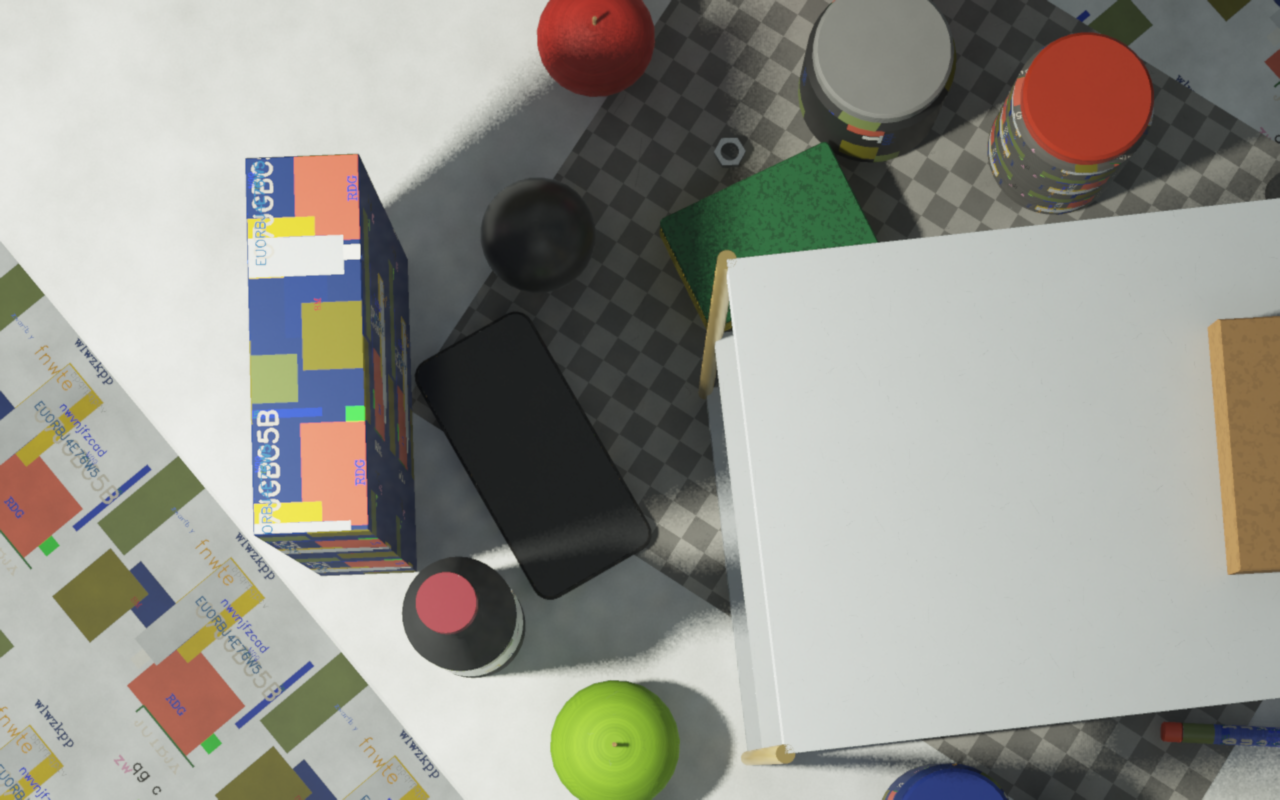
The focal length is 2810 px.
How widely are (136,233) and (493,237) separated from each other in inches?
8.69

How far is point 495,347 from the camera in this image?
163.5 centimetres

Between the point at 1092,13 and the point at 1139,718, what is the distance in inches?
35.72

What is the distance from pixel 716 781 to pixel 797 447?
45.4 cm

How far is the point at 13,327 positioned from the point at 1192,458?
135.8 centimetres

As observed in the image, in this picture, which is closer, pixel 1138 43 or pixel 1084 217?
pixel 1084 217

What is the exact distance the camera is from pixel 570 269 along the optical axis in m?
1.601

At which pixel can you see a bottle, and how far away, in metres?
(463, 617), 1.392 metres

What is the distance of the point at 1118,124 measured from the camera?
151.6cm

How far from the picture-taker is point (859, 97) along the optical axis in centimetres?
155.4

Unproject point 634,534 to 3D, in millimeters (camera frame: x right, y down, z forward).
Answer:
(-3, 78, 1621)

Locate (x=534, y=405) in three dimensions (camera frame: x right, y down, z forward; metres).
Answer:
(-0.061, 0.003, 1.630)

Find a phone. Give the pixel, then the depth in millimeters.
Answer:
[533, 455], 1627 millimeters

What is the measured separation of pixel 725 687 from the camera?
1.618 meters

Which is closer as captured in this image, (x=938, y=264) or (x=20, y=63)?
(x=938, y=264)

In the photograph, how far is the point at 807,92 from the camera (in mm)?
1601

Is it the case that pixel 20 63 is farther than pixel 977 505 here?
Yes

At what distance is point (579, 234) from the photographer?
5.234 ft

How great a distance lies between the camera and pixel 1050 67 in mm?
1520
